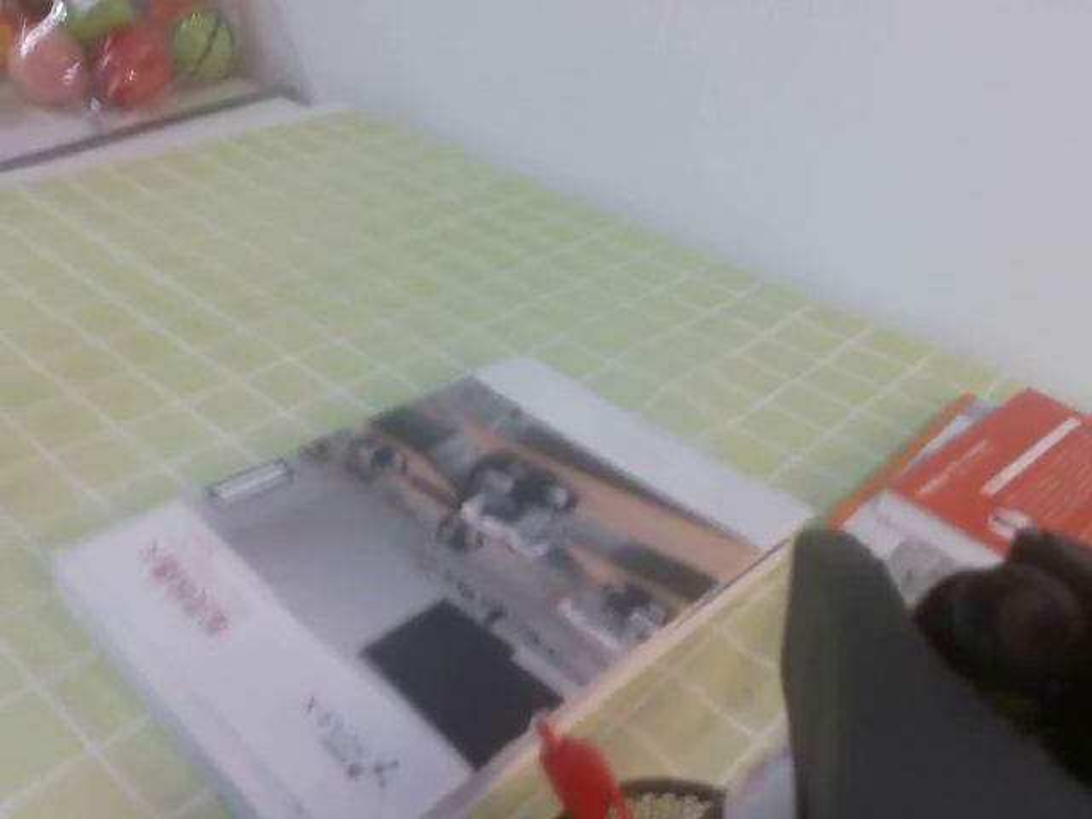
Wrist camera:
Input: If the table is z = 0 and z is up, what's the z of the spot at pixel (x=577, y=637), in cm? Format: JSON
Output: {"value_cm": 2.8}
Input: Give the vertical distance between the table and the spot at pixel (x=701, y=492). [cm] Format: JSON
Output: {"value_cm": 2.8}
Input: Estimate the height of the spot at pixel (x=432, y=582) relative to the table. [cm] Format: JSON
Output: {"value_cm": 2.8}
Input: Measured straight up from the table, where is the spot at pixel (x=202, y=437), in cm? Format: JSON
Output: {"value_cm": 0.0}
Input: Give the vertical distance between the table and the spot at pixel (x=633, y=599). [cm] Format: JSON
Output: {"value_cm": 2.8}
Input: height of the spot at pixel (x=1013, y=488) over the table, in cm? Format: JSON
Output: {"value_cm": 3.0}
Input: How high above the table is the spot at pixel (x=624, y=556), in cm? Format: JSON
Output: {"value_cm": 2.8}
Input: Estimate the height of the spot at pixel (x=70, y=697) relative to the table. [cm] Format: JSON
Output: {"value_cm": 0.0}
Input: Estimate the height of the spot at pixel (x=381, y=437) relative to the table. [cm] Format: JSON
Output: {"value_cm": 3.0}
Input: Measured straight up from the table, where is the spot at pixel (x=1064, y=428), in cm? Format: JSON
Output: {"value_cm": 3.1}
